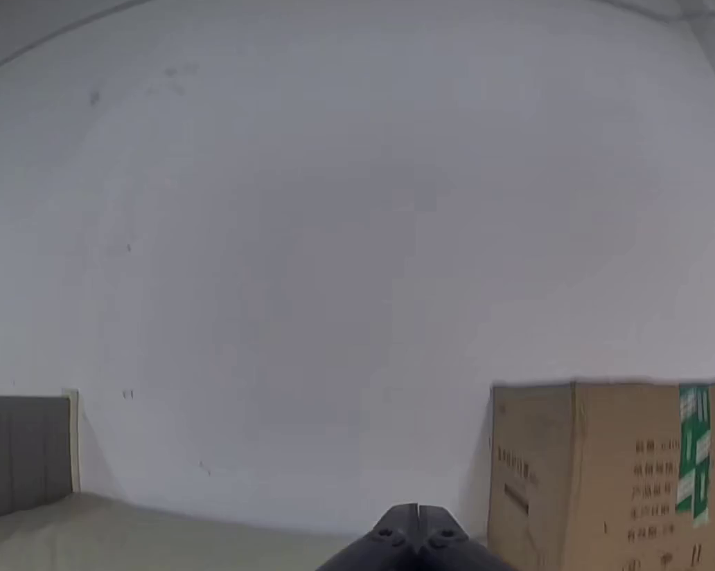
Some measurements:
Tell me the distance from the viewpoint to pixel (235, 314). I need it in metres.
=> 1.28
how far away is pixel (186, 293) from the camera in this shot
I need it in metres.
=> 1.32
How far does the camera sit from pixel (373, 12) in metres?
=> 1.64
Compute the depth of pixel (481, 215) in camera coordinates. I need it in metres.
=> 1.29
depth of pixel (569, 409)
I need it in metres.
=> 0.56
